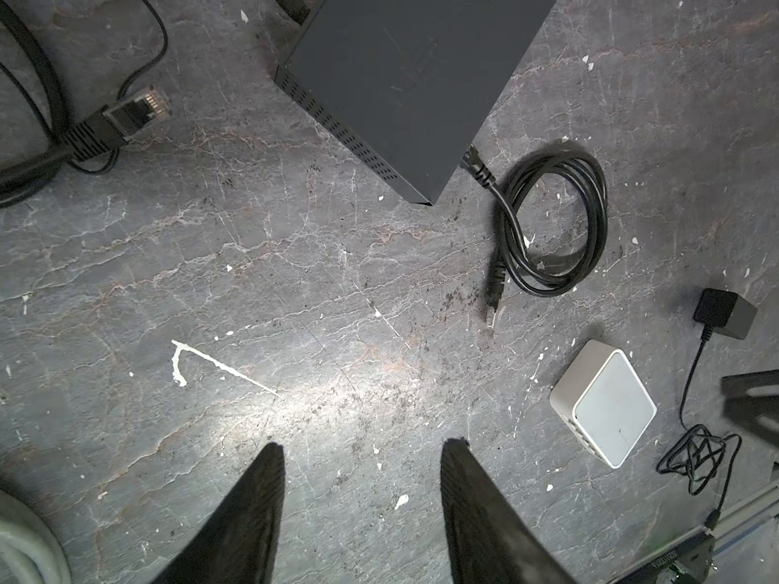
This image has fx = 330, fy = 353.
**Question:** Could the gripper sweep through the whole right half of the photo and hit the black power adapter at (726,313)?
1. no 2. yes
**Answer:** 2. yes

**Question:** To slide the black power adapter away from the centre of the photo, which side of it should I push, left or right?
1. left 2. right
**Answer:** 1. left

